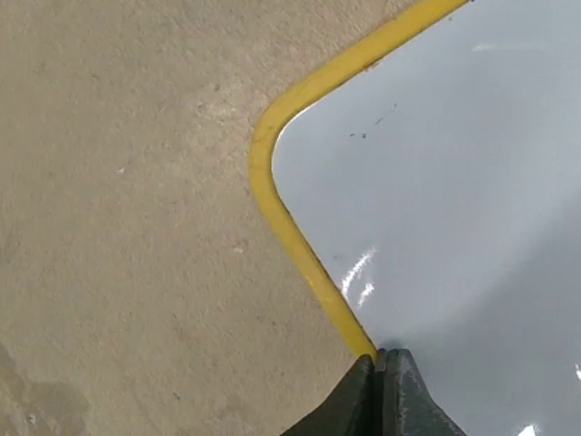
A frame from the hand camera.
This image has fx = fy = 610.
camera range to pixel x=16, y=322 (centimeters)	19
measured depth of pixel x=422, y=37 (centimeters)	13
depth to pixel x=512, y=311 (centimeters)	14
pixel x=407, y=258 depth (from camera) (centimeters)	14
pixel x=441, y=319 depth (from camera) (centimeters)	14
